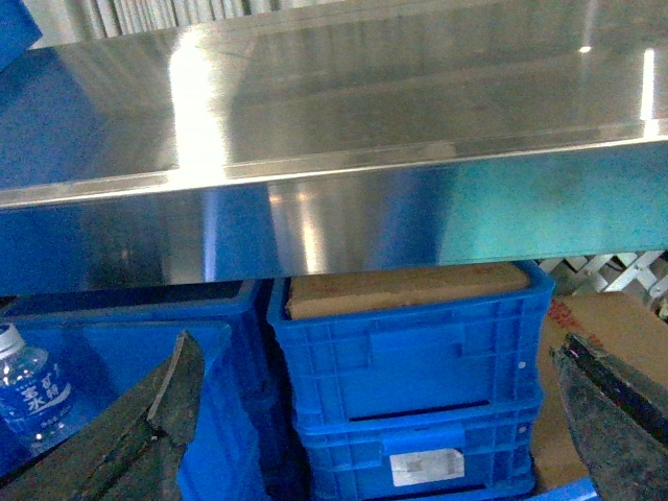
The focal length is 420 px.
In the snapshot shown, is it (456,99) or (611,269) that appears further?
(611,269)

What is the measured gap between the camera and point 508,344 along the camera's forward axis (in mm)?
480

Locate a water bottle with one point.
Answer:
[31, 391]

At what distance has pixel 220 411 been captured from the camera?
0.431m

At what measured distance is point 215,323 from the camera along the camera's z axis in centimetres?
47.3

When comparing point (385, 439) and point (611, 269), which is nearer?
point (385, 439)

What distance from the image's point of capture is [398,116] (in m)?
0.327

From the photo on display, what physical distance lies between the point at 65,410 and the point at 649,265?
112.3 centimetres

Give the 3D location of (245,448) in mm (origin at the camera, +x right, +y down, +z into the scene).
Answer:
(-112, 216, 486)

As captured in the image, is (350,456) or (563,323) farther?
(563,323)

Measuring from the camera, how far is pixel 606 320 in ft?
2.767

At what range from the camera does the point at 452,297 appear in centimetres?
47.8

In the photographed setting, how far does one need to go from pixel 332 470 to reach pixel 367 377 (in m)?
0.147

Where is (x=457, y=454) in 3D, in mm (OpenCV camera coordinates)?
(144, 245, 531)

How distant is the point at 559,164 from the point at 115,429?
0.263 metres

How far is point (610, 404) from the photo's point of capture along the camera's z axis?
0.082 m

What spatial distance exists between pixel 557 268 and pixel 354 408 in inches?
26.99

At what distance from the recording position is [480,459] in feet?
1.793
